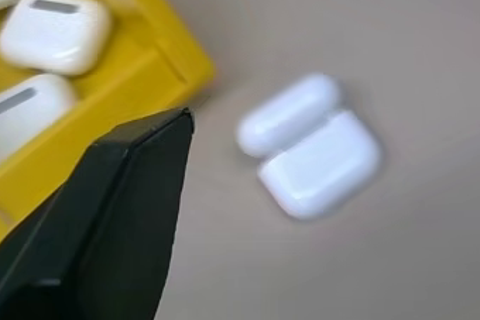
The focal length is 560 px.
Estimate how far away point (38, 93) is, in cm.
24.2
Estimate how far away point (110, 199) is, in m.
0.07
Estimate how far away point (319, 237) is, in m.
0.24
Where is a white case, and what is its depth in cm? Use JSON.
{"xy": [55, 33], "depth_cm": 24.7}
